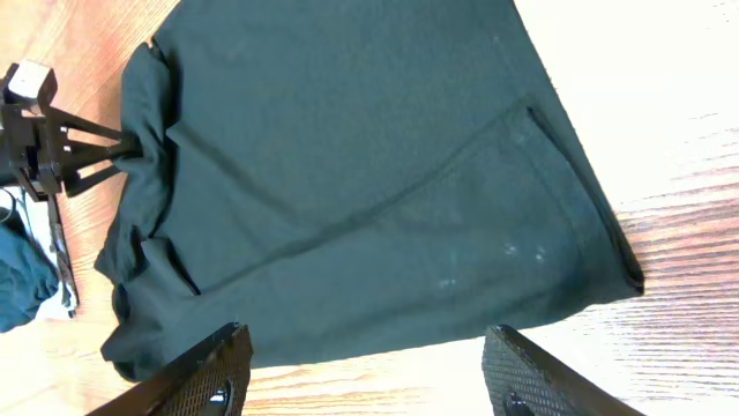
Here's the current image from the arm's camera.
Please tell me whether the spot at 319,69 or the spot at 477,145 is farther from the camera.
The spot at 319,69
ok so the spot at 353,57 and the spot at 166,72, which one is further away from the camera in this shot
The spot at 166,72
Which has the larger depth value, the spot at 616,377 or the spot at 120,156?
The spot at 120,156
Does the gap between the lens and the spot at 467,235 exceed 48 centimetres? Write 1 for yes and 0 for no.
0
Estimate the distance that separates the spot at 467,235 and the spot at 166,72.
35.2 centimetres
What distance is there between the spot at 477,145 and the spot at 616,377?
14.6 centimetres
